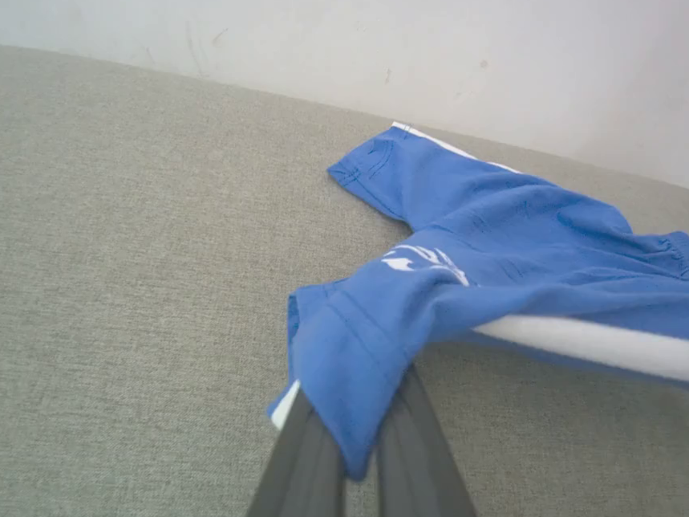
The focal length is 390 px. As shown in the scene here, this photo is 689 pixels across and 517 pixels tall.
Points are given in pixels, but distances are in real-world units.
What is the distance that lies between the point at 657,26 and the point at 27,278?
714mm

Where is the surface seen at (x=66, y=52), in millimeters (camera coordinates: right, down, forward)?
(-377, -279, 544)

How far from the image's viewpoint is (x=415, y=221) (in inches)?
11.26

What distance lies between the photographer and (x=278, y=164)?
1.061ft

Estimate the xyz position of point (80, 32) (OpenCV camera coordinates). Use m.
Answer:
(-0.346, -0.296, 0.524)

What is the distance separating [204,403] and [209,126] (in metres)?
0.242

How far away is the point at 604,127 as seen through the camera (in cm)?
59.6

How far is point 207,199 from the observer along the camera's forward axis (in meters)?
0.279

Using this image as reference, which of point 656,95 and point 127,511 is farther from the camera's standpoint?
point 656,95

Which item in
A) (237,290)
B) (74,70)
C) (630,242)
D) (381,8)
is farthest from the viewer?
(381,8)

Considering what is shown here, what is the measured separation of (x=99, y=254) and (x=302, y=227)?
120 mm

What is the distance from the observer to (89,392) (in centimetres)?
19.2

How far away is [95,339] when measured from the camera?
0.676 ft

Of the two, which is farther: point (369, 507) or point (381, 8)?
point (381, 8)

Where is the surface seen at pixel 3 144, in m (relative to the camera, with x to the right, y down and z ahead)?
(-0.241, -0.081, 0.287)

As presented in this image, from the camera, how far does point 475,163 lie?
1.114 feet

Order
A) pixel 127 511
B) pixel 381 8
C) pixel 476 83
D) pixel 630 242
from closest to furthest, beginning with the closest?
1. pixel 127 511
2. pixel 630 242
3. pixel 381 8
4. pixel 476 83

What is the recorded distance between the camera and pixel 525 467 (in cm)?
20.8

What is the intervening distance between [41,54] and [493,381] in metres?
0.499

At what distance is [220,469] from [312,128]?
296 mm

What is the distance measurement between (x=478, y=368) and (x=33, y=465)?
22.0 centimetres

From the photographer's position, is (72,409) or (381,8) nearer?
(72,409)

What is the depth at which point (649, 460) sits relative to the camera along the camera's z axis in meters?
0.223
